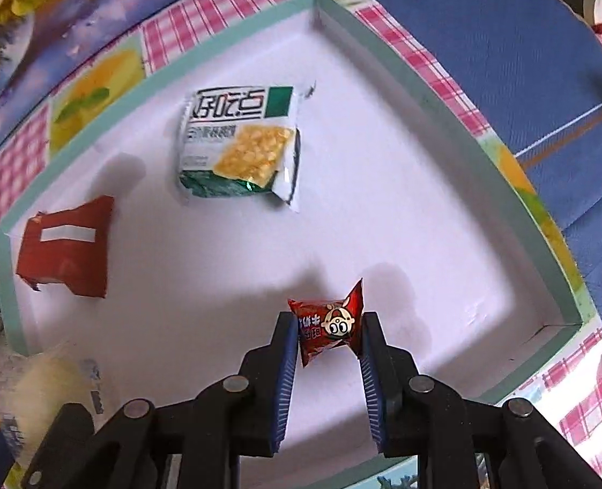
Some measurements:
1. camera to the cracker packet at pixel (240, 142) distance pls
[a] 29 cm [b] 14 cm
b
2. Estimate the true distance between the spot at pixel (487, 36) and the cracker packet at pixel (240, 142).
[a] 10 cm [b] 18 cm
b
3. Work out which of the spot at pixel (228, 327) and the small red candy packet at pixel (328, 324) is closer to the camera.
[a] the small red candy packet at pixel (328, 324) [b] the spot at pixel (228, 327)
a
